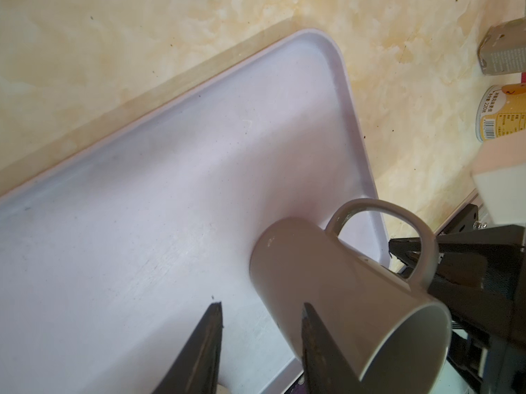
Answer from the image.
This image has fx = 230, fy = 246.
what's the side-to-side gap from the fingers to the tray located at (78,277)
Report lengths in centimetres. 11cm left
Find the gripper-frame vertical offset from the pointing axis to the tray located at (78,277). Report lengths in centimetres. 3cm down
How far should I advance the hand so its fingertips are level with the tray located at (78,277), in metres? approx. 0.04m
